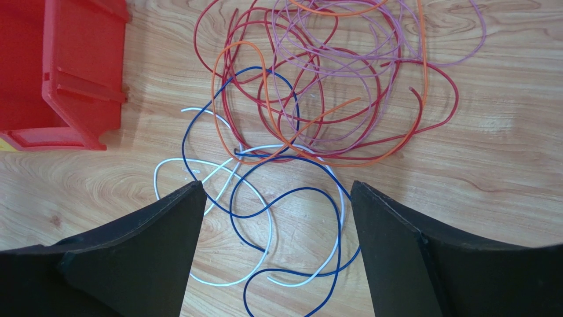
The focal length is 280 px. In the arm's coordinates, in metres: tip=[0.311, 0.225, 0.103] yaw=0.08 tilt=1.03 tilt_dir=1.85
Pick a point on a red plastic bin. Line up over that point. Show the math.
Red plastic bin: pixel (61, 34)
Where the gripper would land: (312, 190)
Gap right in the picture ~ -0.197 m
Gap up in the picture ~ 0.132 m
Picture right, in the arm's axes = (cos(yaw), sin(yaw)) = (cos(0.08), sin(0.08)) = (0.997, 0.080)
Picture up, in the arm's axes = (-sin(yaw), cos(yaw)) = (-0.080, 0.997)
Move = gap right * picture right + gap up * picture up = -0.197 * (0.997, 0.080) + 0.132 * (-0.080, 0.997) = (-0.207, 0.116) m
Target = tip + move = (0.311, 0.225) + (-0.207, 0.116) = (0.104, 0.341) m
Length of the move = sqrt((-0.207)**2 + 0.116**2) = 0.237 m
Lined up already (within 0.02 m)? 0.237 >= 0.02, so no
